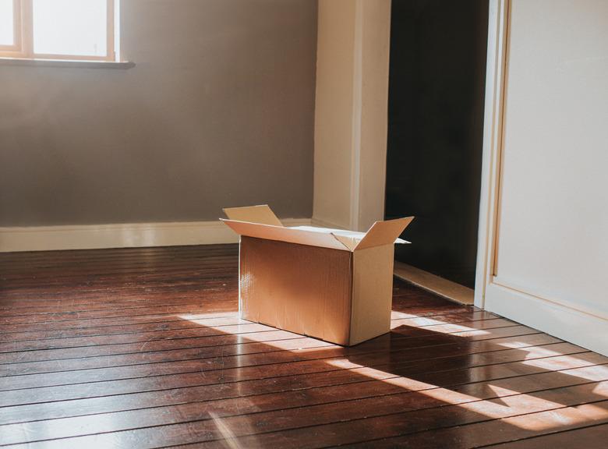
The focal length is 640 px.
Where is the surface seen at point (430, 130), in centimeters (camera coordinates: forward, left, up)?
(307, -61, 45)

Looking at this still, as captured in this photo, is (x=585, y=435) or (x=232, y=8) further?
(x=232, y=8)

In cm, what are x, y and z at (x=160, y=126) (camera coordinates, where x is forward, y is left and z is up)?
(358, 80, 55)

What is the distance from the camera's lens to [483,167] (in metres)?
2.35

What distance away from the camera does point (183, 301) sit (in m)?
2.40

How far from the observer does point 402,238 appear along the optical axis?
130 inches

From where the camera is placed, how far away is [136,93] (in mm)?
3508

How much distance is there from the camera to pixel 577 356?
1.85 m

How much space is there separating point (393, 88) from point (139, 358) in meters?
2.13

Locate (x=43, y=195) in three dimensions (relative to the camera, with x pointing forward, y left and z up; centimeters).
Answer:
(340, 139, 16)

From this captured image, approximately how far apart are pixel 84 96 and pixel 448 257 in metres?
2.07

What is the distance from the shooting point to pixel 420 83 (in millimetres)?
3129

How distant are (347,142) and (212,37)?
99 cm

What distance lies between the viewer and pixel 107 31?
139 inches

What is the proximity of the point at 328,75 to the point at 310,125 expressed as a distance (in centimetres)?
35

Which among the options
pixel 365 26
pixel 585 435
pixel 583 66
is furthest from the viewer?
pixel 365 26

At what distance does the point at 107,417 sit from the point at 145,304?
3.27ft

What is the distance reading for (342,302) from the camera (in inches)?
73.2

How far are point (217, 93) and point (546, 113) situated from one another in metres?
2.09

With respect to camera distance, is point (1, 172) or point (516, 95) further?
point (1, 172)

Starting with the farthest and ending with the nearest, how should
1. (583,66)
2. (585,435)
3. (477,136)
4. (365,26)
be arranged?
(365,26), (477,136), (583,66), (585,435)

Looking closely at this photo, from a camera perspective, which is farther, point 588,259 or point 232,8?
point 232,8

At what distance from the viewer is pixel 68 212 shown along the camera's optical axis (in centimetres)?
345
